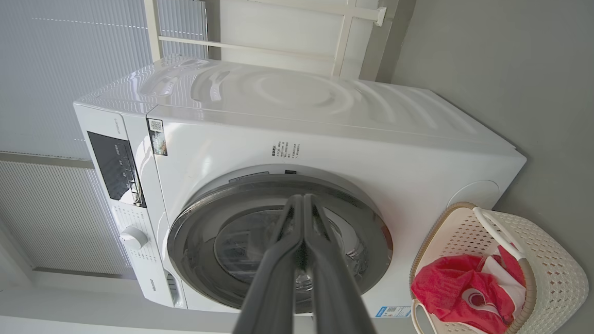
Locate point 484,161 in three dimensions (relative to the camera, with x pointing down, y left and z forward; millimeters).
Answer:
(-10, -339, 458)

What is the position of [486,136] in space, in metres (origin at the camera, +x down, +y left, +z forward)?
(-0.067, -0.413, 0.551)

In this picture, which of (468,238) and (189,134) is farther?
(468,238)

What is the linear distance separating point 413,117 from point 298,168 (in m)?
0.31

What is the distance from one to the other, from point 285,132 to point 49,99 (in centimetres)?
145.5

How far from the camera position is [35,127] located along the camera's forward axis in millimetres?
1268

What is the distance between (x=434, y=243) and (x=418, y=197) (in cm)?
12.8

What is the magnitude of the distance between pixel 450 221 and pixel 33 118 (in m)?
1.85

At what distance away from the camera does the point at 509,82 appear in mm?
591

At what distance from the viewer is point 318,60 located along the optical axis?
4.107ft

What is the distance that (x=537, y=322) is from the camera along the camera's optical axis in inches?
13.82

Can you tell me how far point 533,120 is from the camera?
20.27 inches

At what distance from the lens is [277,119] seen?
478 millimetres

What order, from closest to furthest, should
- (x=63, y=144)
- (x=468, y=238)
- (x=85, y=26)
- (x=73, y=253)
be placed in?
(x=468, y=238)
(x=85, y=26)
(x=63, y=144)
(x=73, y=253)

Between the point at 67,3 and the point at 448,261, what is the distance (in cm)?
165.1

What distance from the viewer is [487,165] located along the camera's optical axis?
1.500 feet

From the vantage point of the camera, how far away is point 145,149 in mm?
439

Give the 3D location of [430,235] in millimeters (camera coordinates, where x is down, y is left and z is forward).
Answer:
(143, -276, 515)

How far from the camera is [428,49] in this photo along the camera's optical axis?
3.191ft

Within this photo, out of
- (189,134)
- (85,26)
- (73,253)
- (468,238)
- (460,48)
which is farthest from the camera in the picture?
(73,253)

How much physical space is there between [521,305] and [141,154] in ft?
2.32

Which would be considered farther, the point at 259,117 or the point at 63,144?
the point at 63,144

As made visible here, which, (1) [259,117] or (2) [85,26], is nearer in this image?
(1) [259,117]
